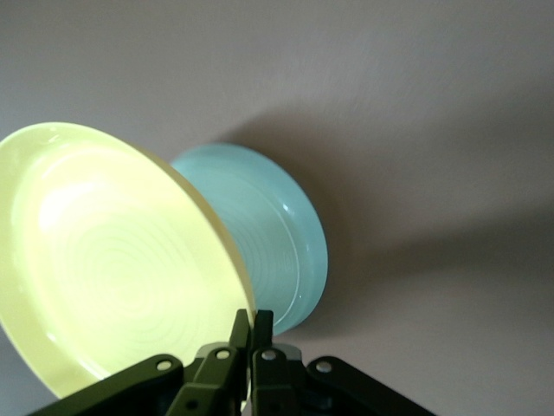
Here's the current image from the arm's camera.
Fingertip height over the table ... 11 cm.
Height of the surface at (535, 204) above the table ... 0 cm.
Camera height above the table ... 23 cm.
